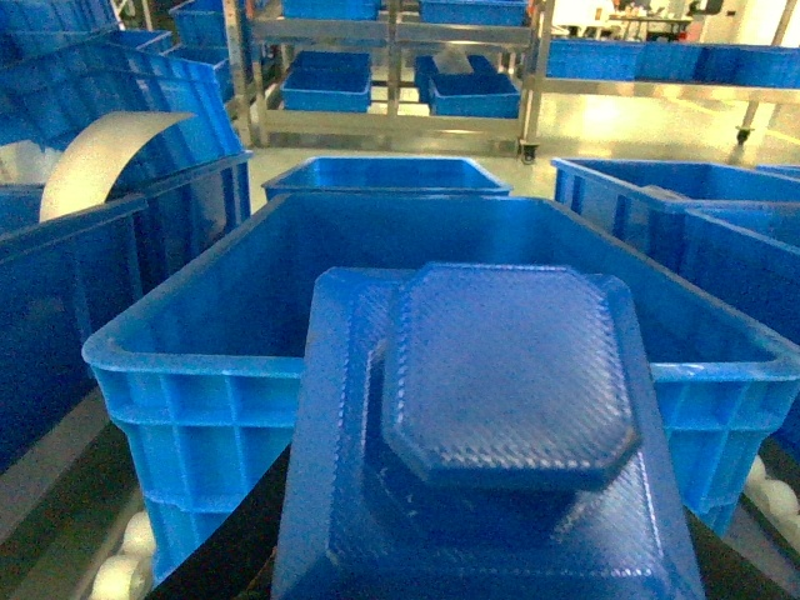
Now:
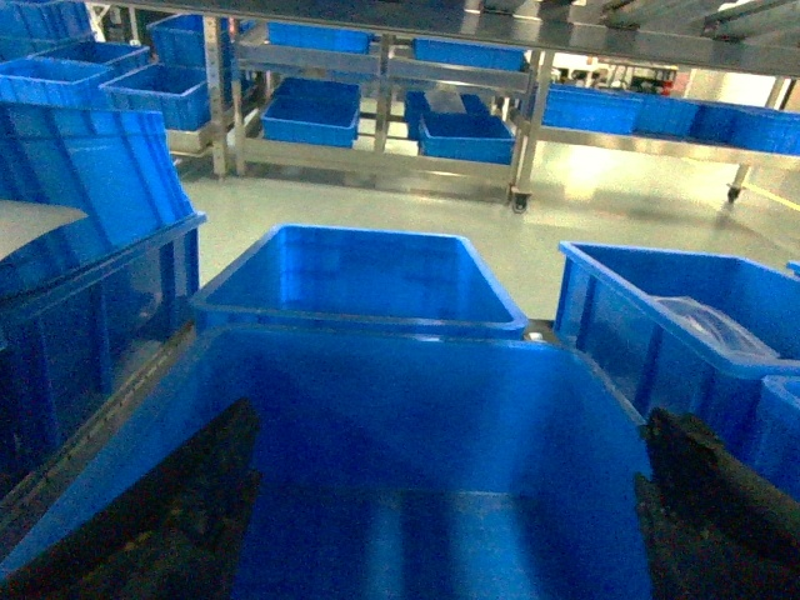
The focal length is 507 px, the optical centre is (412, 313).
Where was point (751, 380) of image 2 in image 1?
[679, 215]
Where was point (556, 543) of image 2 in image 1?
hidden
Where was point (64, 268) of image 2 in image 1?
[169, 169]
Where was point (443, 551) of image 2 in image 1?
hidden
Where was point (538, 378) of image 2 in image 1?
[520, 221]
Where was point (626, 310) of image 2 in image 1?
[602, 195]
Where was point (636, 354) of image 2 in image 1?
[610, 227]
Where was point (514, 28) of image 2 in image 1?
out of view
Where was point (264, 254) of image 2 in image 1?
[305, 174]
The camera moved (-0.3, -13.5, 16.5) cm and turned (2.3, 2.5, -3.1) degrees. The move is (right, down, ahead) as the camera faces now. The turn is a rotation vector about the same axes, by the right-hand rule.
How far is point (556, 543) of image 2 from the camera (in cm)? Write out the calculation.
Same point in image 1: hidden, so can't triangulate
Estimated depth ≈ 42.7 cm
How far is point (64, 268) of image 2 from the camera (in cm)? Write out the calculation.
Same point in image 1: (169, 169)
Lens distortion: small
Corrected for the turn = (169, 169) rotated by (-2.3, -2.5, 3.1) degrees = (152, 174)
Shift in y = 174 - 268 = -94 px
Pixels from centre = 174 - 313 = -139 px
Depth = (focal length · move down - pixels from centre · move ahead) / shift = (507 · (-13.5) - (-139) · 16.5) / (-94) = (-6844.5 - (-2293.5)) / (-94) = -4551 / (-94) = 48.4 cm
